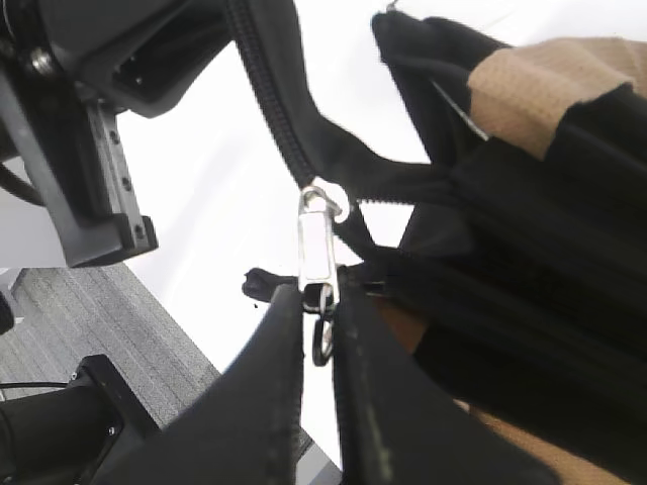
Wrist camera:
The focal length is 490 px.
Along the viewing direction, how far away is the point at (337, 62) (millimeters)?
366 millimeters.
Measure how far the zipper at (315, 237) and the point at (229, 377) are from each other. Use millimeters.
44 millimeters.
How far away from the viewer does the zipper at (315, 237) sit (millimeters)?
116 millimeters.
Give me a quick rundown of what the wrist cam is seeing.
A black and tan fabric item with a zipper lies on a white surface, with a shiny metal pull near the middle of the view. Black gripper or robot hardware shows along the left side and bottom. A grey, finely lined surface is visible at the lower left.
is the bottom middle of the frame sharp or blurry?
Blurry, out of focus
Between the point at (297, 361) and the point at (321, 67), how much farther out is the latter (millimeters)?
284 millimeters.
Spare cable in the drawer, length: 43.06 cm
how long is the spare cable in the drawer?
43.06 cm
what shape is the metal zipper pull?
It's a narrow, elongated tab.
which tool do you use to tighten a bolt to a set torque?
A torque wrench
